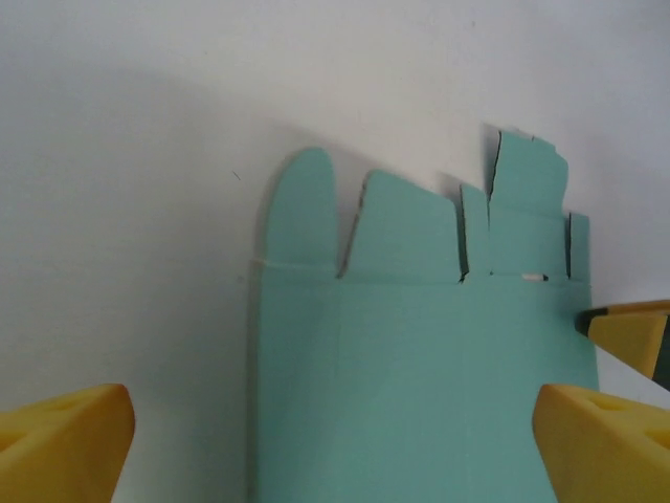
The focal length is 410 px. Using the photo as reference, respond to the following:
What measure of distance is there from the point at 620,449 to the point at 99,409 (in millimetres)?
95

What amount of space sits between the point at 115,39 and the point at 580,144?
32.9 centimetres

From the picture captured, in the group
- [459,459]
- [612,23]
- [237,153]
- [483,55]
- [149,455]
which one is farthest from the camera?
[612,23]

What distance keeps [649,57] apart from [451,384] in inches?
18.88

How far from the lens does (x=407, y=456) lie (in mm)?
178

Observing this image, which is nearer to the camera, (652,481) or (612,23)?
(652,481)

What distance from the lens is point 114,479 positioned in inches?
3.43

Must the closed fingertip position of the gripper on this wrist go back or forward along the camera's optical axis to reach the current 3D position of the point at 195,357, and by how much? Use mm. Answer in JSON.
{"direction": "forward", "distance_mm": 35}

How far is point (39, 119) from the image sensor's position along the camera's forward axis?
10.9cm

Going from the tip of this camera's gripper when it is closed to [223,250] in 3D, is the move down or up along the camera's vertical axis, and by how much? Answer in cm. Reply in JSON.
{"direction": "up", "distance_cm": 3.5}

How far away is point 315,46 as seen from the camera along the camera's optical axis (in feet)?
0.550

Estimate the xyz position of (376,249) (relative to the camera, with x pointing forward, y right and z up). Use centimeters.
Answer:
(17.7, 1.9, 0.1)

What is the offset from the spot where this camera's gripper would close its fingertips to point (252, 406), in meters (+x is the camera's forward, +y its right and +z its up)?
(0.045, -0.028, -0.018)

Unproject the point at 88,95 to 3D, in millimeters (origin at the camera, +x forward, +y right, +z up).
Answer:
(116, -69, 44)

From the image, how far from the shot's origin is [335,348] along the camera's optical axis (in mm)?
160

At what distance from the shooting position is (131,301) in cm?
11.9

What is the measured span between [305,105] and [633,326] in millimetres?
207

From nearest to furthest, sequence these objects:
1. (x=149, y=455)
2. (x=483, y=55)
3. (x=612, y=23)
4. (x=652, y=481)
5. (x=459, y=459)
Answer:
(x=652, y=481), (x=149, y=455), (x=459, y=459), (x=483, y=55), (x=612, y=23)

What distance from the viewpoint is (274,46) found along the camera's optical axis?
6.13 inches

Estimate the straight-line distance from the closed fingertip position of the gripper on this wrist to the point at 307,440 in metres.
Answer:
0.066

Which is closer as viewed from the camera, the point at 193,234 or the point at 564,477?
the point at 564,477

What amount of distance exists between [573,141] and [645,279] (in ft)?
0.568

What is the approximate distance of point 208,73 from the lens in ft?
0.455

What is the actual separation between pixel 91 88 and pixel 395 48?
138 millimetres

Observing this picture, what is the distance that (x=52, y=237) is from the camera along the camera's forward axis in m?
0.108

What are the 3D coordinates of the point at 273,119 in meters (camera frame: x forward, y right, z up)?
(0.153, -0.021, 0.049)

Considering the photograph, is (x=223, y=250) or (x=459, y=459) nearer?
(x=223, y=250)
